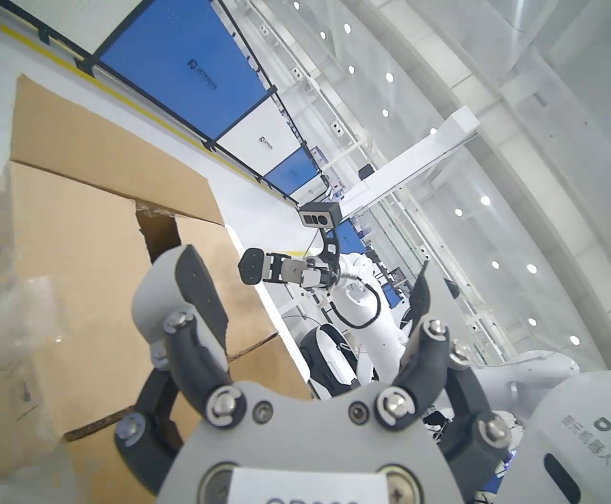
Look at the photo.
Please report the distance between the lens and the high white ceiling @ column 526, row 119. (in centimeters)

~412 cm

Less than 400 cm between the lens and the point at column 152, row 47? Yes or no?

yes

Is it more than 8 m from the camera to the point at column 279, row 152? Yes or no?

no

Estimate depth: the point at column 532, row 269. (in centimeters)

~519 cm

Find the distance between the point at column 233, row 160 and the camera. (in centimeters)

~344 cm

